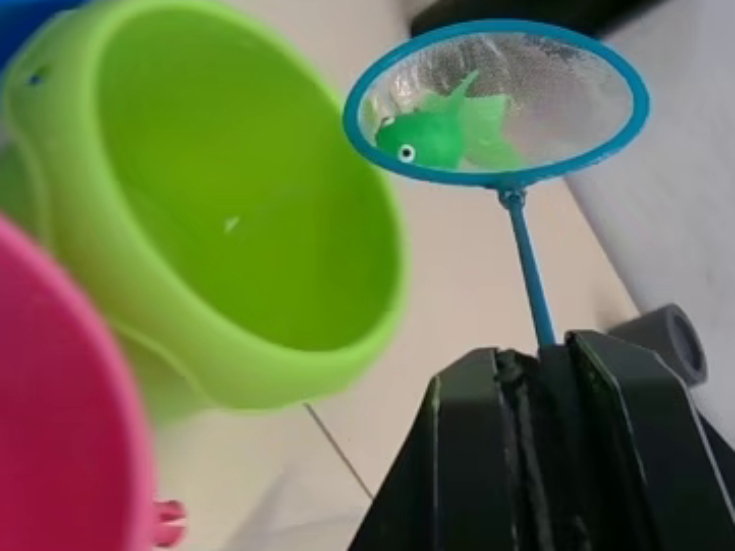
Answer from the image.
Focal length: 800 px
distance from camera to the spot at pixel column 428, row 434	7.0 centimeters
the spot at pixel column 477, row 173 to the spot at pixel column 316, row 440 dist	14.6 centimeters
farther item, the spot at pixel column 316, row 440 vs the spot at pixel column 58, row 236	the spot at pixel column 316, row 440
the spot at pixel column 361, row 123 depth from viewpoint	20.1 centimeters
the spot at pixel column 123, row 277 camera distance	19.3 centimeters
